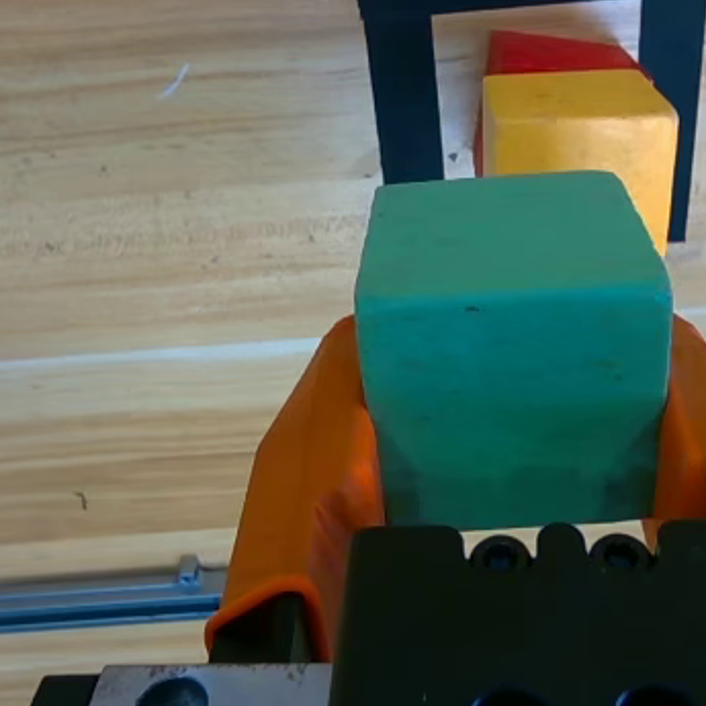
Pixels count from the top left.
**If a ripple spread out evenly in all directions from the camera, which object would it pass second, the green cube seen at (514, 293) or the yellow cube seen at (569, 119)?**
The yellow cube.

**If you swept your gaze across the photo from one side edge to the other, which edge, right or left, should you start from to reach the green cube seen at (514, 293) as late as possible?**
Left.

